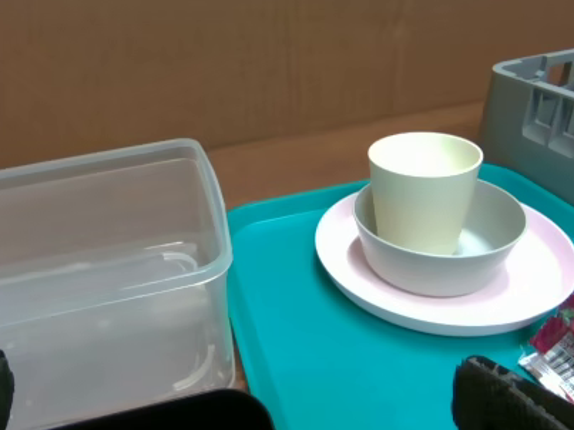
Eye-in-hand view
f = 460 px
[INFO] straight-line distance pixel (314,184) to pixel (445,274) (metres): 0.216
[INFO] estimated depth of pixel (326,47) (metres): 0.591
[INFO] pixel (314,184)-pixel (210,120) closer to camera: pixel (314,184)
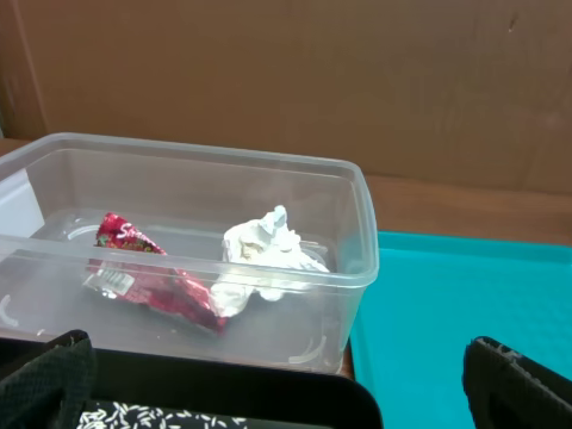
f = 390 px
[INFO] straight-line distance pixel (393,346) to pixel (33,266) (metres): 0.275
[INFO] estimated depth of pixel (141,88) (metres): 0.596
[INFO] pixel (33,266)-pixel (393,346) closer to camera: pixel (33,266)
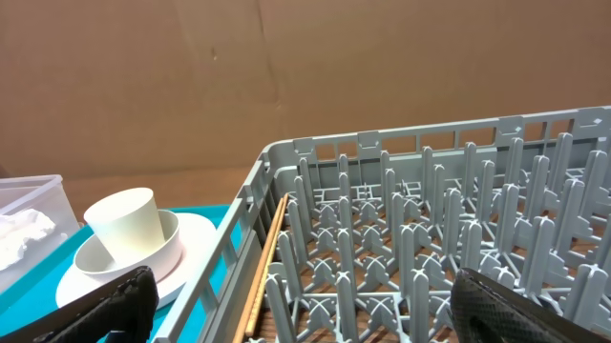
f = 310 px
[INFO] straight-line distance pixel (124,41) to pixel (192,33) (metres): 0.142
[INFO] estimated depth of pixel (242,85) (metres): 0.597
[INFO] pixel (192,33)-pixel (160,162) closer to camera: pixel (192,33)
